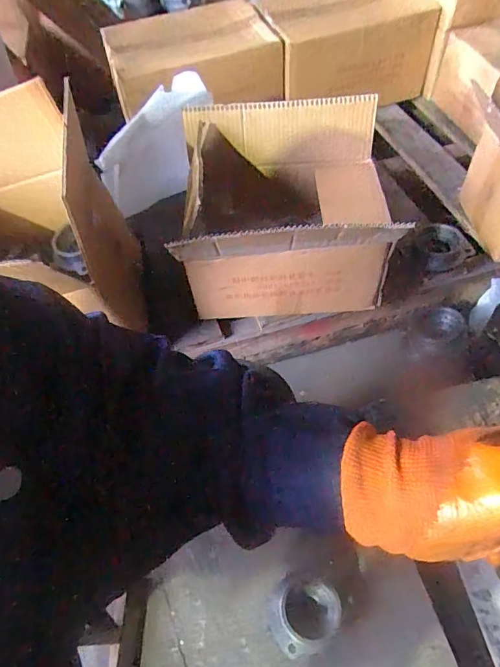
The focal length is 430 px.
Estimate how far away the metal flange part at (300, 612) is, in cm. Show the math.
Edge pixels: (292, 574), (292, 659)
Physical span ~ 12.3 cm
Apparent span = 659 - 574 = 85 px
Distance from the camera = focal length * physical span / apparent span = 430 * 12.3 / 85 = 62.2 cm
